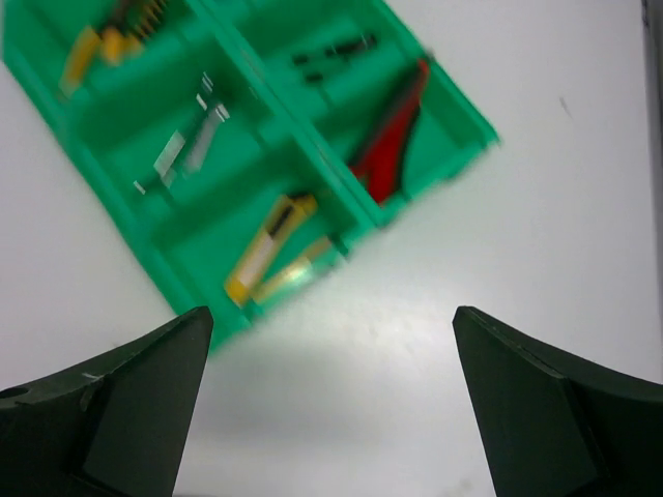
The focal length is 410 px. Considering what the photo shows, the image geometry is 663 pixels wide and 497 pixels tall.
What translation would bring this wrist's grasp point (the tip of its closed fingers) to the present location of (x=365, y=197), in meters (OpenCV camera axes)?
(0.026, -0.068, 0.188)

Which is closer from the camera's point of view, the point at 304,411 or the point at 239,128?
the point at 304,411

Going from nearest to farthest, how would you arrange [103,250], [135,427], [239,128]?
[135,427], [103,250], [239,128]

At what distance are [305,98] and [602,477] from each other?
341 mm

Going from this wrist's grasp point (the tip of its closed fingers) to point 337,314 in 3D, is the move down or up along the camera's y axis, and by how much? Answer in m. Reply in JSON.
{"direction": "down", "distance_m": 0.037}

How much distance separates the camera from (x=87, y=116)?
35.0cm

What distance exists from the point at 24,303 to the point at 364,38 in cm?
43.5

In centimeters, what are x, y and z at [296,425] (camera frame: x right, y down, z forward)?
(-3.6, 15.8, 37.0)

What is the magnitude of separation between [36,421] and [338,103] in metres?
0.340

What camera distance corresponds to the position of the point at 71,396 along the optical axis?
72 millimetres

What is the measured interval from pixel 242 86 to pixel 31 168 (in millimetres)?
227

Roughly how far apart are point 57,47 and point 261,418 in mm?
422

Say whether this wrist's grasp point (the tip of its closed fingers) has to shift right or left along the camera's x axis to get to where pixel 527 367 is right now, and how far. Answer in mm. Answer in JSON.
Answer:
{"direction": "right", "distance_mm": 45}

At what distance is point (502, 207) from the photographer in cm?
43.2

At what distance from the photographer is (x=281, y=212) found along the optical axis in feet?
1.315

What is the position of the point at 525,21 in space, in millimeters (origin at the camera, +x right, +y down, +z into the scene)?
(229, -279, 489)

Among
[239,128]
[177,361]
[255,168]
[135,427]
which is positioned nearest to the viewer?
[135,427]

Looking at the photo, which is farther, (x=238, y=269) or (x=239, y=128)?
(x=239, y=128)

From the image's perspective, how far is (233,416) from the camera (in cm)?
36.7

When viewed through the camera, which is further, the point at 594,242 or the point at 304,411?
the point at 594,242

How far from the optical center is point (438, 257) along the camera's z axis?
414 millimetres

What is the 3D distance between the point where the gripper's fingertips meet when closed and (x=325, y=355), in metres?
0.248

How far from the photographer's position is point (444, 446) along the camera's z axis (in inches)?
14.80

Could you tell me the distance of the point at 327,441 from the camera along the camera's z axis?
36.8 centimetres

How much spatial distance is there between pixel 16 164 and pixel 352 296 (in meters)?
0.356

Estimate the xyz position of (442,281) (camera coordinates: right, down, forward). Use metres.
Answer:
(0.107, 0.030, 0.409)

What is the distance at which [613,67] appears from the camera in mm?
486
